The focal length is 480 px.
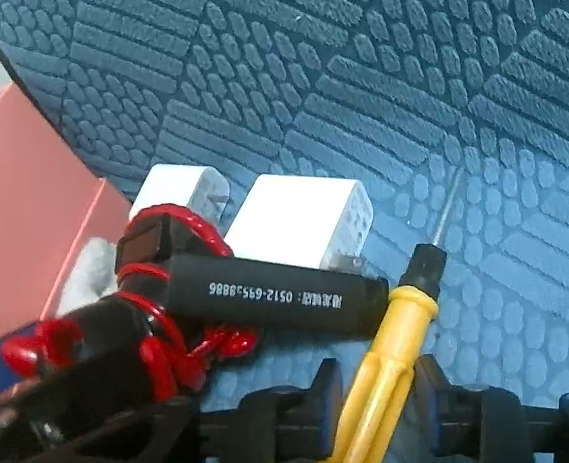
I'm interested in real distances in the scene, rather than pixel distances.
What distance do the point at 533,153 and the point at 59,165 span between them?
248 millimetres

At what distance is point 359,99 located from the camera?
0.676 feet

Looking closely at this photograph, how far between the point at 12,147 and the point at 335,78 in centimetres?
17.1

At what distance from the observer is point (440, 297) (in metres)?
0.179

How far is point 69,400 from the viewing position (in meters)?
0.113

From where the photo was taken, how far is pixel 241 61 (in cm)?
20.7

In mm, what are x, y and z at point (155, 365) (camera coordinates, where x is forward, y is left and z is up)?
(149, 44, -43)

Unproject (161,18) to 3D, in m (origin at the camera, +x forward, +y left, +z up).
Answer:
(0.197, 0.060, 0.097)

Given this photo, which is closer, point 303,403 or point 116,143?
point 303,403

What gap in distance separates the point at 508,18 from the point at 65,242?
245 mm

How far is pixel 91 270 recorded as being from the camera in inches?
9.23

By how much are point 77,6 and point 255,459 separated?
21.8 centimetres

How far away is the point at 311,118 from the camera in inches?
8.73

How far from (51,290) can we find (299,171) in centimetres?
15.1

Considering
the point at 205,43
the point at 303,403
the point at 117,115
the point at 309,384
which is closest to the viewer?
the point at 303,403

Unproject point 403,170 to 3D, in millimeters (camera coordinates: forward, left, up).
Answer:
(219, -56, 30)

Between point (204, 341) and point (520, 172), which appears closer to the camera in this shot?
point (204, 341)

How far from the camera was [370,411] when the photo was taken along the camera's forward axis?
124 mm

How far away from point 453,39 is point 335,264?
0.337 feet

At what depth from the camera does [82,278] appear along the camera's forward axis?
0.755 ft

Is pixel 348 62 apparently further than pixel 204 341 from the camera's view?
Yes

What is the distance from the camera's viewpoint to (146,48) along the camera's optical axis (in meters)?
0.211

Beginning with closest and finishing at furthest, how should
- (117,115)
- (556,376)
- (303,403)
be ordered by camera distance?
(303,403) → (556,376) → (117,115)
